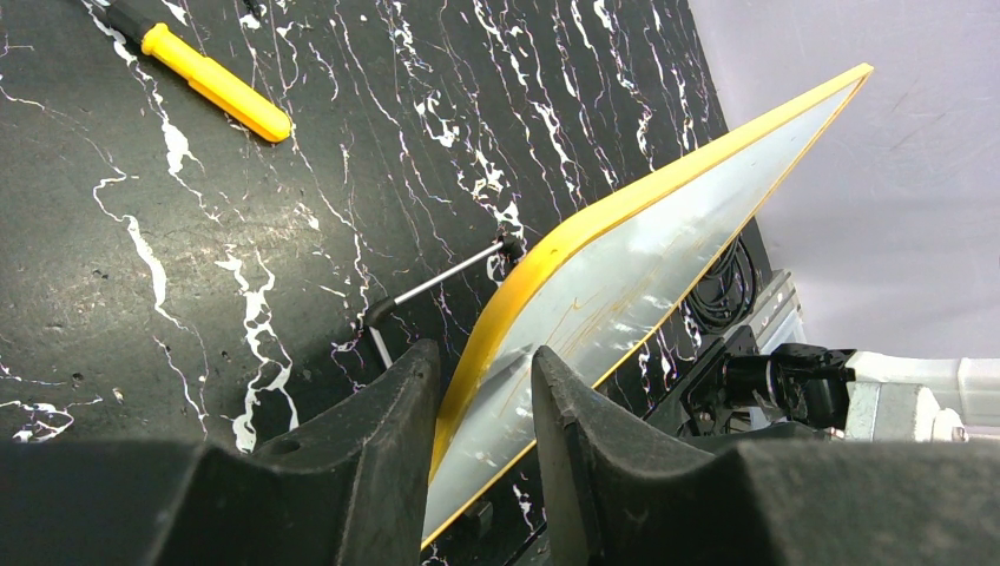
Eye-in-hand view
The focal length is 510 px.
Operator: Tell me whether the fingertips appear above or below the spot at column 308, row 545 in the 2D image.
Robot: Above
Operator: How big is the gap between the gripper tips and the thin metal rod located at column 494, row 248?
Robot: Approximately 277 millimeters
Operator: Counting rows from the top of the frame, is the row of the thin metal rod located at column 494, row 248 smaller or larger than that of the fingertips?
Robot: Smaller
